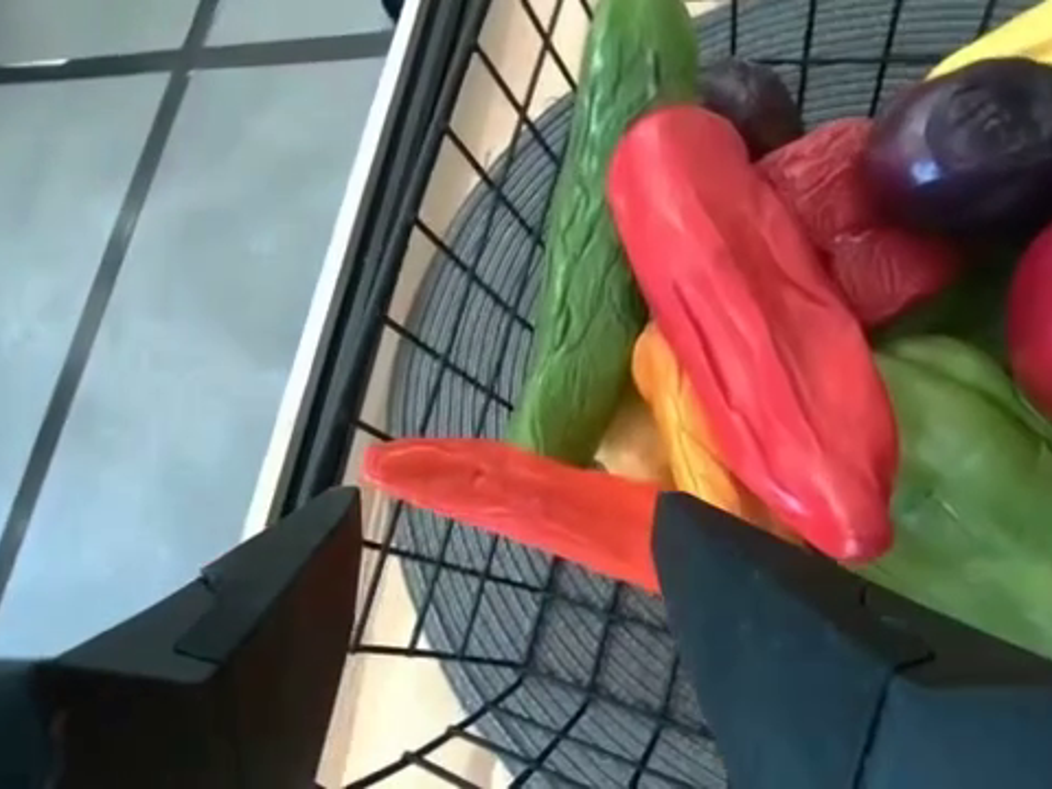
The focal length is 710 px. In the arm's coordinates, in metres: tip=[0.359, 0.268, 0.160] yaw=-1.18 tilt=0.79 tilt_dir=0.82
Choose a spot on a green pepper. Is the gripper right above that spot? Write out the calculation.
Green pepper: pixel (1024, 527)
Going straight down, the gripper lands at: (669, 604)
Gap right in the image ≈ 0.087 m
Gap up in the image ≈ 0.007 m
Image right, in the arm's axes = (cos(yaw), sin(yaw)) = (cos(-1.18), sin(-1.18)) = (0.381, -0.925)
Image up, in the arm's axes = (-sin(yaw), cos(yaw)) = (0.925, 0.381)
Move = gap right × image right + gap up × image up = 0.087 × (0.381, -0.925) + 0.007 × (0.925, 0.381) = (0.040, -0.078) m
New position = tip + move = (0.359, 0.268) + (0.040, -0.078) = (0.399, 0.190) m
Distance to move = √(0.040² + (-0.078)²) = 0.088 m
Lined up (within 0.02 m)? 0.088 ≥ 0.02, so no
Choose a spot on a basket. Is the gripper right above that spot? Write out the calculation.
Basket: pixel (546, 638)
Going straight down, the gripper lands at: (669, 604)
Gap right in the image ≈ -0.046 m
Gap up in the image ≈ -0.011 m
Image right, in the arm's axes = (cos(yaw), sin(yaw)) = (cos(-1.18), sin(-1.18)) = (0.381, -0.925)
Image up, in the arm's axes = (-sin(yaw), cos(yaw)) = (0.925, 0.381)
Move = gap right × image right + gap up × image up = -0.046 × (0.381, -0.925) + (-0.011) × (0.925, 0.381) = (-0.028, 0.038) m
New position = tip + move = (0.359, 0.268) + (-0.028, 0.038) = (0.331, 0.306) m
Distance to move = √((-0.028)² + 0.038²) = 0.047 m
Lined up (within 0.02 m)? 0.047 ≥ 0.02, so no
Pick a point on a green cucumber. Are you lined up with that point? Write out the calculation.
Green cucumber: pixel (638, 66)
Going straight down, the gripper lands at: (669, 604)
Gap right in the image ≈ 0.020 m (as if seen from straight overhead; perspective puts the point's pixel left of the landing spot)
Gap up in the image ≈ 0.149 m
Image right, in the arm's axes = (cos(yaw), sin(yaw)) = (cos(-1.18), sin(-1.18)) = (0.381, -0.925)
Image up, in the arm's axes = (-sin(yaw), cos(yaw)) = (0.925, 0.381)
Move = gap right × image right + gap up × image up = 0.020 × (0.381, -0.925) + 0.149 × (0.925, 0.381) = (0.145, 0.038) m
New position = tip + move = (0.359, 0.268) + (0.145, 0.038) = (0.504, 0.306) m
Distance to move = √(0.145² + 0.038²) = 0.150 m
Lined up (within 0.02 m)? 0.150 ≥ 0.02, so no
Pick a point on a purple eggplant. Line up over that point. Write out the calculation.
Purple eggplant: pixel (1013, 132)
Going straight down, the gripper lands at: (669, 604)
Gap right in the image ≈ 0.097 m
Gap up in the image ≈ 0.089 m
Image right, in the arm's axes = (cos(yaw), sin(yaw)) = (cos(-1.18), sin(-1.18)) = (0.381, -0.925)
Image up, in the arm's axes = (-sin(yaw), cos(yaw)) = (0.925, 0.381)
Move = gap right × image right + gap up × image up = 0.097 × (0.381, -0.925) + 0.089 × (0.925, 0.381) = (0.119, -0.056) m
New position = tip + move = (0.359, 0.268) + (0.119, -0.056) = (0.478, 0.212) m
Distance to move = √(0.119² + (-0.056)²) = 0.132 m
Already lined up (within 0.02 m)? 0.132 ≥ 0.02, so no
